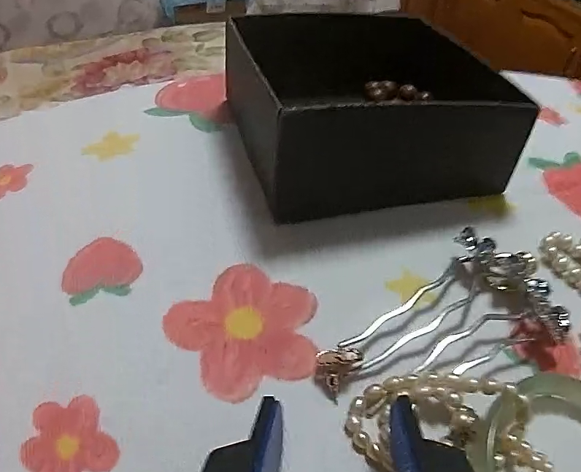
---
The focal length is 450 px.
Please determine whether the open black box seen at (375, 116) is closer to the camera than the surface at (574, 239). Yes
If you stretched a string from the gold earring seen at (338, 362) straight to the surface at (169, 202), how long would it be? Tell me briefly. I get 11.2cm.
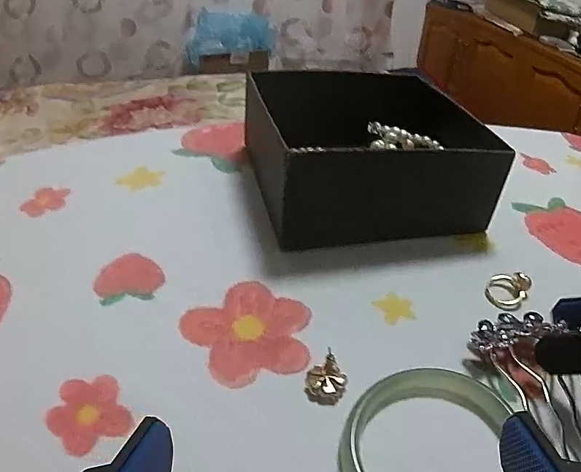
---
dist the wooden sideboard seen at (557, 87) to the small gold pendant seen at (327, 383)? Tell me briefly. Best guess: 165.1cm.
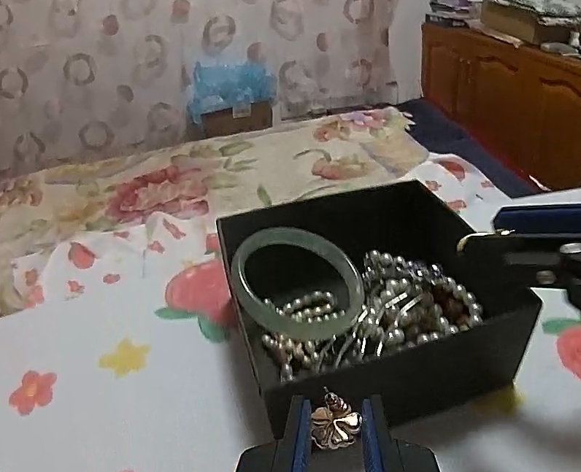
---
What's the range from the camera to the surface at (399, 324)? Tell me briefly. About 22.4cm.
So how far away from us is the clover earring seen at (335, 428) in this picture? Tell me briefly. Around 11.8cm.
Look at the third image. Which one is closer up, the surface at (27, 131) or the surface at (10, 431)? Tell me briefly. The surface at (10, 431).
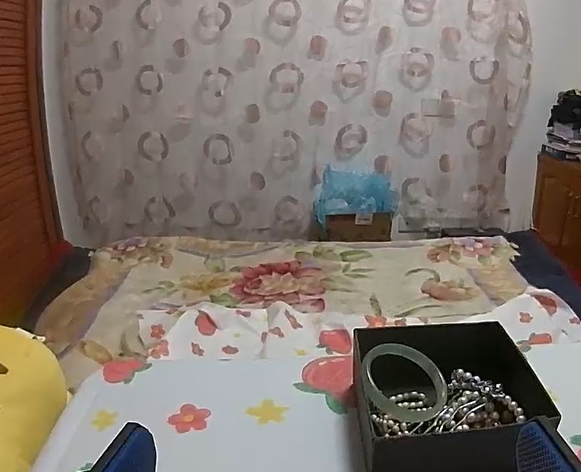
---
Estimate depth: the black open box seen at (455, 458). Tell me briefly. Around 24.5cm.
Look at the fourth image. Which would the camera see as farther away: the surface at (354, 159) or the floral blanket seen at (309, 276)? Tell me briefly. The surface at (354, 159), it's more distant.
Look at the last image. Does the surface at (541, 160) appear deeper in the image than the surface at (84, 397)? Yes
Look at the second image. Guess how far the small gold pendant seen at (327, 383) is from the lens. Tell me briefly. I'd say 16.5cm.
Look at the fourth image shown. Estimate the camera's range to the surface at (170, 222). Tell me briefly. The camera is 222.2cm from the surface at (170, 222).
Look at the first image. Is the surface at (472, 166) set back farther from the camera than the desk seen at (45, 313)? Yes
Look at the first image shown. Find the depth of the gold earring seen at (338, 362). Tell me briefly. Roughly 14.6cm.
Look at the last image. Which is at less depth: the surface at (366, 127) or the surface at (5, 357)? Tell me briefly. Should be the surface at (5, 357).
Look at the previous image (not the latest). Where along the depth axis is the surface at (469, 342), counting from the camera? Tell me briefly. It's 17.2cm away.
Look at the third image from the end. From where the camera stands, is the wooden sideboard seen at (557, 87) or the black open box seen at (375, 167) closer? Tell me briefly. The black open box is nearer the lens.
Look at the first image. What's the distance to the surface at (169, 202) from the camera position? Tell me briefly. Estimated at 20.7cm.
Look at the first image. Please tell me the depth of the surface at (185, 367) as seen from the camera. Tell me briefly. I'd say 14.6cm.
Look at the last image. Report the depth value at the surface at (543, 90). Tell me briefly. I'd estimate 199.3cm.
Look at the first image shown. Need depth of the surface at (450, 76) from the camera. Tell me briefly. Approximately 25.0cm.
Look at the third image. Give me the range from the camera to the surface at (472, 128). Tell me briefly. It's 190.7cm away.
